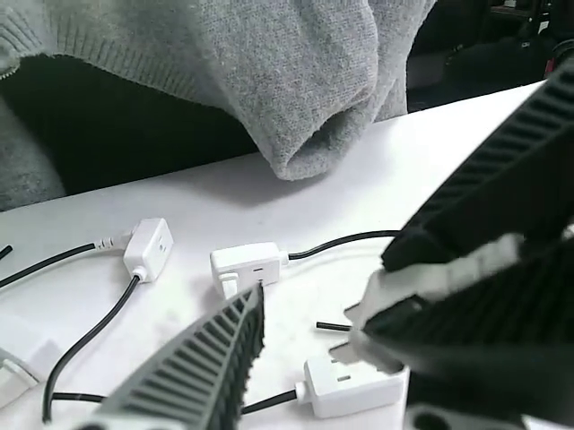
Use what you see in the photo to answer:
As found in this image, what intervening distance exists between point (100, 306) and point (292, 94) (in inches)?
7.76

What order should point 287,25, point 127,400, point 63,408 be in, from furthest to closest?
point 287,25, point 63,408, point 127,400

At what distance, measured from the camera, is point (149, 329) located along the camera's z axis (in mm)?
242

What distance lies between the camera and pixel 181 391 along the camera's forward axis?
0.273ft

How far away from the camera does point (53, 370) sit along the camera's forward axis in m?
0.222

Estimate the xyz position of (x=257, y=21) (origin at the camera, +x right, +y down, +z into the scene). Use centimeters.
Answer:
(-1.6, -13.3, 28.5)

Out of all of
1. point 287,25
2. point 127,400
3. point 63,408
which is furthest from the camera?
point 287,25

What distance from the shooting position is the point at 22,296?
0.266 m

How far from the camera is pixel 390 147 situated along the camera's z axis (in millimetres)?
391

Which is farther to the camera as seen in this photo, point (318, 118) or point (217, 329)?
point (318, 118)

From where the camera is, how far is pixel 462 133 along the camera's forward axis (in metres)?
0.407

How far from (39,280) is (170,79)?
179 millimetres

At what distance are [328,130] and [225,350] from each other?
28.5cm

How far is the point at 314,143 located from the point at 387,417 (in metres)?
0.225

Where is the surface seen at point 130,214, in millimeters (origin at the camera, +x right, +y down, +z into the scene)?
(-119, 2, 324)

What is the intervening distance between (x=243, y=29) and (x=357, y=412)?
0.251 m

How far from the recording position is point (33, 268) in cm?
27.7

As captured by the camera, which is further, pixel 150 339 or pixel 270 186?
pixel 270 186

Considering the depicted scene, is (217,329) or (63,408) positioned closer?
(217,329)

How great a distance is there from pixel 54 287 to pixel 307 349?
171 mm

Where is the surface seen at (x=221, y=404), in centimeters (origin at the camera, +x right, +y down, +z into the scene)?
(-1.2, 4.0, 8.4)

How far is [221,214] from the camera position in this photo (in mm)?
319

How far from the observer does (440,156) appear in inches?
14.82
